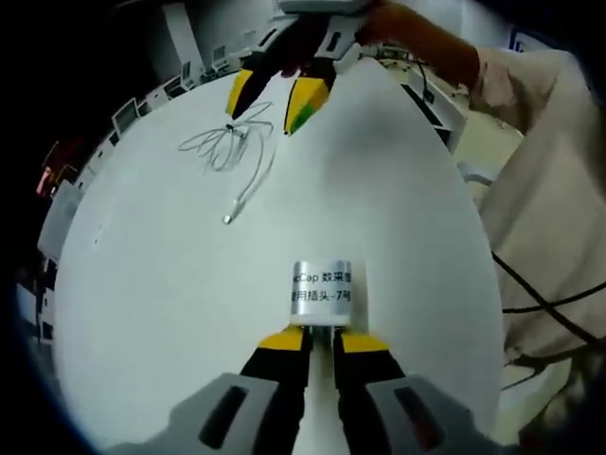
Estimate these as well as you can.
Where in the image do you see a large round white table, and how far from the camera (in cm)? (379, 209), 17.1 cm
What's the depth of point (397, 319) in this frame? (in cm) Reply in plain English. Somewhere near 12.6 cm.
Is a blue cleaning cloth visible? no
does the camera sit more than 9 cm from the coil yes
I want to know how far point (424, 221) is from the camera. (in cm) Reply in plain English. Around 16.0 cm.
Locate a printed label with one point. (322, 292)
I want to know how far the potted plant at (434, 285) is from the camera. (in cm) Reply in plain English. This photo doesn't show any potted plant.
